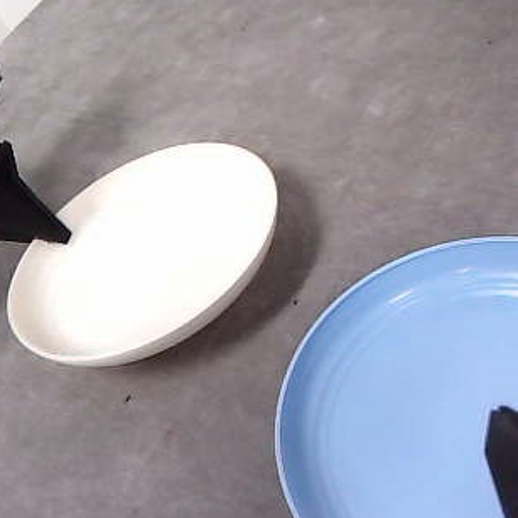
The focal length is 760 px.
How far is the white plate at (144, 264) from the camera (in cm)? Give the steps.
True size: about 19.4 cm
Edge pixels: (22, 344), (268, 169)
Size in the image = sqrt((268 - 22)^2 + (344 - 169)^2) = 302 px
Distance from the camera = focal length * true size / size in the image = 760 * 19.4 / 302 = 48.8 cm
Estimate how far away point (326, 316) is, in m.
0.418
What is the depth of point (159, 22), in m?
0.754
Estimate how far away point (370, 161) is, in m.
0.514
